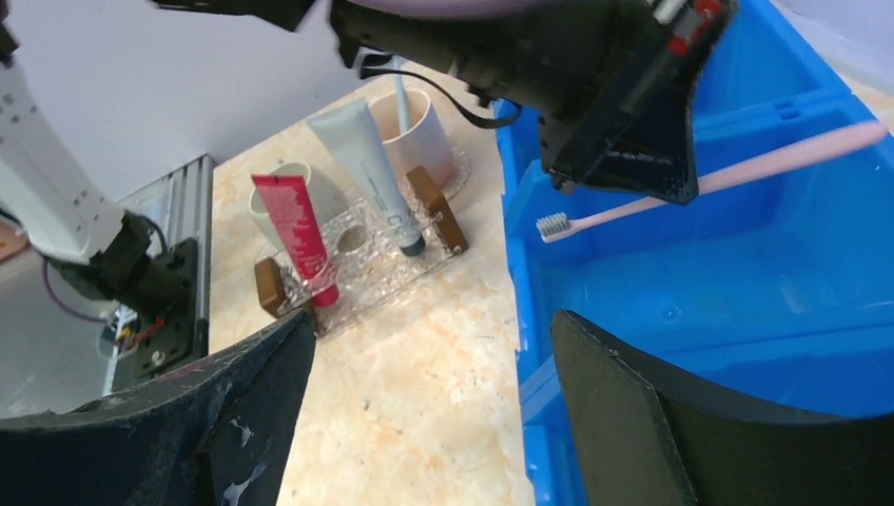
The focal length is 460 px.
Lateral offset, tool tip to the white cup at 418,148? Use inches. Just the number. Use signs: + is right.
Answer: -1.0
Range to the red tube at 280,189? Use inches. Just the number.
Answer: 14.3
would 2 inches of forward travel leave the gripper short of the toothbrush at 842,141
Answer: yes
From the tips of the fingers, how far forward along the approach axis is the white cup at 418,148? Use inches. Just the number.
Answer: 11.9
